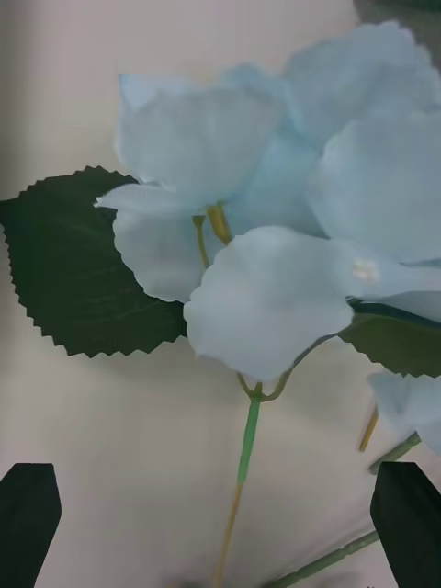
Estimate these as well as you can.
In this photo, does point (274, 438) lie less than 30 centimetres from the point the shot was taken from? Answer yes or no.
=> yes
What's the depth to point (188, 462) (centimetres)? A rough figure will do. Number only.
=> 19
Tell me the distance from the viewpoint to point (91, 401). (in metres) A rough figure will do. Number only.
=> 0.17
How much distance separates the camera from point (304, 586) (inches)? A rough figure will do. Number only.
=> 9
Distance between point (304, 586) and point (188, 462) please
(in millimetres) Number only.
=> 130
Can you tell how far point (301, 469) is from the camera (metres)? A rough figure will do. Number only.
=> 0.21
